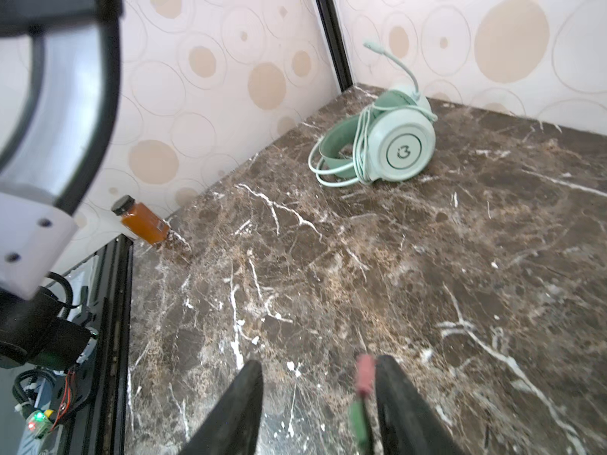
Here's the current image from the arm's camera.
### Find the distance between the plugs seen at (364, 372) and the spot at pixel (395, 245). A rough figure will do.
~15 cm

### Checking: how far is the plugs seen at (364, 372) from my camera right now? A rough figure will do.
~26 cm

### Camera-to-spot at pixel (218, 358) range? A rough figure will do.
~35 cm

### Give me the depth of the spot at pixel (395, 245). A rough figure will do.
~34 cm

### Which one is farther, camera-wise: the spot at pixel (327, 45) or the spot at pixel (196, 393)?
the spot at pixel (327, 45)

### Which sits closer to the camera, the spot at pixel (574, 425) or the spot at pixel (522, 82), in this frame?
the spot at pixel (574, 425)

